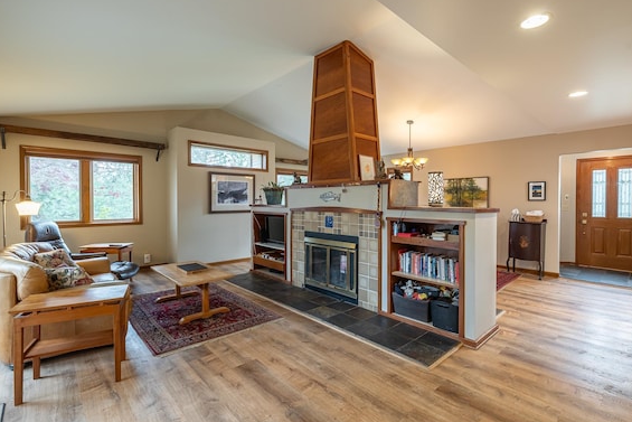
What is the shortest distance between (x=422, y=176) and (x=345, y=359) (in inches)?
209

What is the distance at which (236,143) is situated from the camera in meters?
6.62

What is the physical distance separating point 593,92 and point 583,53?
4.05 feet

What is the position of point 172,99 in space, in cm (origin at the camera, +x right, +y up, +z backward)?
(-236, 185, -513)

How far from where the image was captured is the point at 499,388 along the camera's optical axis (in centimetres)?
218

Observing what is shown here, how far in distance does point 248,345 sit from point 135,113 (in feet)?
16.5

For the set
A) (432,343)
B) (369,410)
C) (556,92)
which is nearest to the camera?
(369,410)

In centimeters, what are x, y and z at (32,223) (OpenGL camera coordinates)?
(-385, -16, -432)

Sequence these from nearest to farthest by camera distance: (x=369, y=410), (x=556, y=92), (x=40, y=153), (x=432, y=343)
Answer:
1. (x=369, y=410)
2. (x=432, y=343)
3. (x=556, y=92)
4. (x=40, y=153)

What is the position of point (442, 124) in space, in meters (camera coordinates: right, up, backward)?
(2.34, 1.60, -5.57)

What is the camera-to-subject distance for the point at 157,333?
10.4ft

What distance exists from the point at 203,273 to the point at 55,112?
12.5 ft

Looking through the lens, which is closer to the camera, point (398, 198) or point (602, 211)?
point (398, 198)

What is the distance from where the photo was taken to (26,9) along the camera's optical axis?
2.09 metres

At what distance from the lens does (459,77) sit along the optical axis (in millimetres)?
4129

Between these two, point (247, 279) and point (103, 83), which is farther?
point (247, 279)

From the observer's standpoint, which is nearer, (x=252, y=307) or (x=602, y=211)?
(x=252, y=307)

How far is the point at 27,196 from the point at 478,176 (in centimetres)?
788

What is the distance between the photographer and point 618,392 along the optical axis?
83.3 inches

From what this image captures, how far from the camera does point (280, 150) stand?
7.78 metres

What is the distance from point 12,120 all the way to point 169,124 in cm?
220

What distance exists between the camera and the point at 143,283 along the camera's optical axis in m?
4.99

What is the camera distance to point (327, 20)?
3.31 metres
